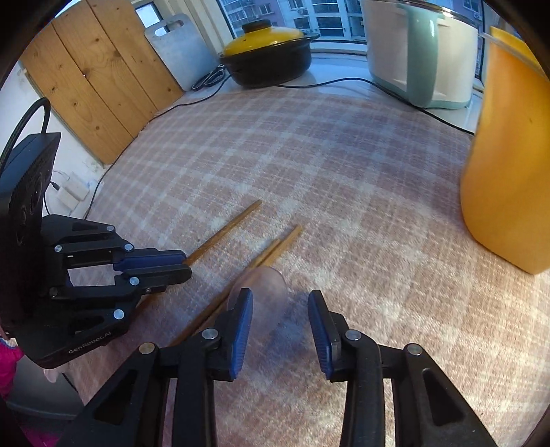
Prompt: what depth is the spot at pixel <294, 378> at
Response: about 106mm

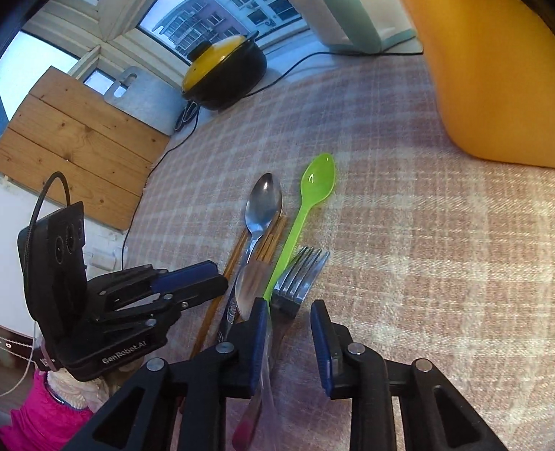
Prompt: what depth is the spot at pixel <200, 333> at
Response: about 183mm

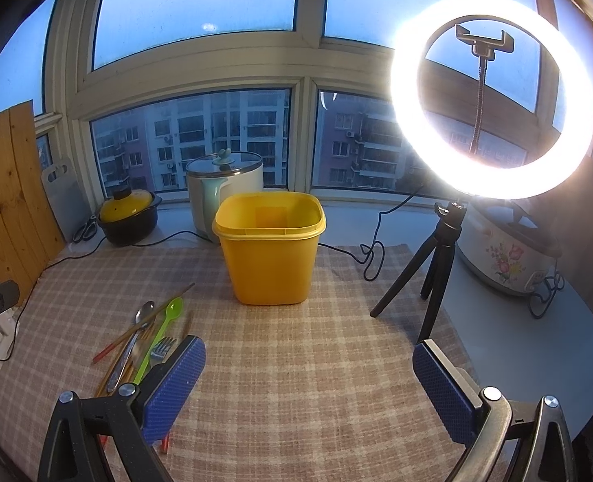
Prompt: what depth is the spot at pixel <401, 230> at
Response: about 589mm

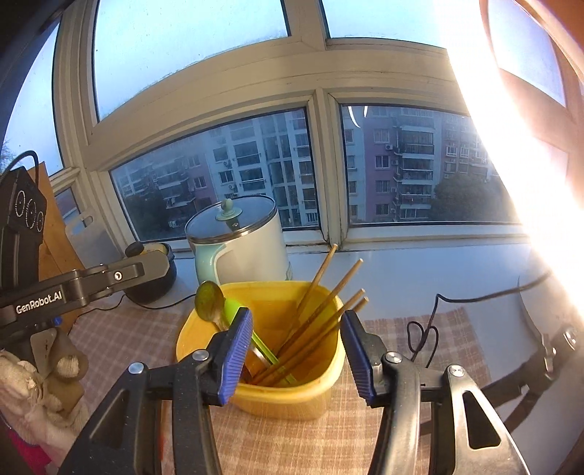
Prompt: what depth is the spot at pixel <292, 356> at
Response: about 203mm

